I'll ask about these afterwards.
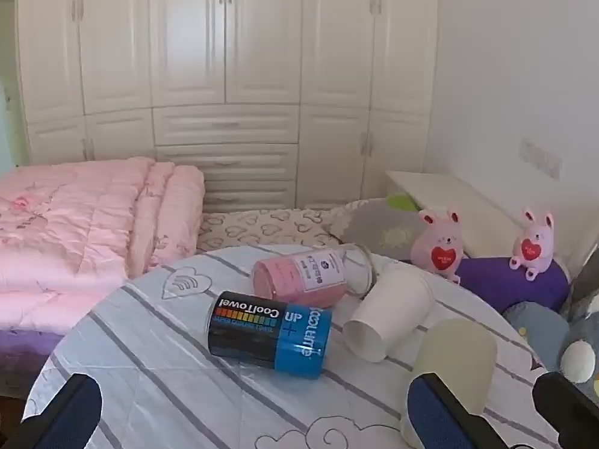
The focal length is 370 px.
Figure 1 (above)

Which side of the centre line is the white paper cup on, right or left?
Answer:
right
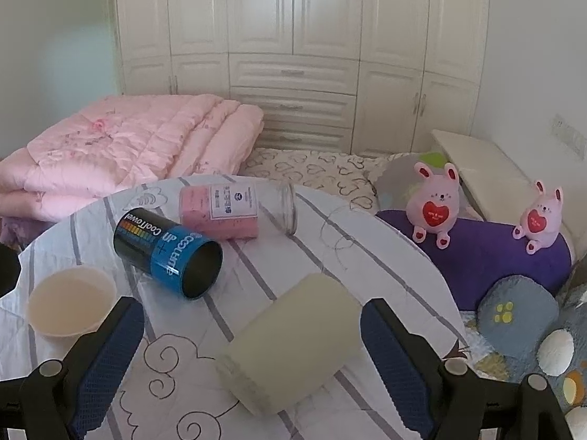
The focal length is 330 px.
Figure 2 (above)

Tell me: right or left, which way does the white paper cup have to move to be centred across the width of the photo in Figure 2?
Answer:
right
